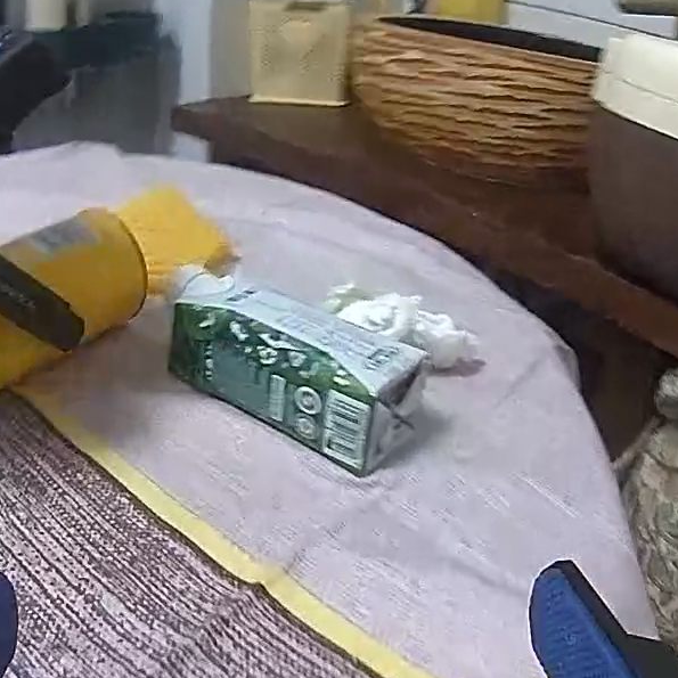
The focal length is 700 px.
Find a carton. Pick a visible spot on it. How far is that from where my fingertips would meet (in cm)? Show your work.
Where the fingertips would meet: pixel (280, 571), depth ≈ 12.9 cm
Carton: pixel (296, 372), depth ≈ 29.4 cm
Forward = object depth − fingertip depth = 29.4 − 12.9 = 16.5 cm
Right of the fingertips ≈ 0.8 cm
Down from the fingertips ≈ -3.9 cm
Total distance = √(forward² + right² + down²) = √(16.5² + 0.8² + (-3.9)²) = 17.0 cm
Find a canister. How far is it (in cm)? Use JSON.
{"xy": [103, 270], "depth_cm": 34.6}
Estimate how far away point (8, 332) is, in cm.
31.1
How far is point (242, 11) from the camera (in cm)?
92.4
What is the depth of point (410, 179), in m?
0.666
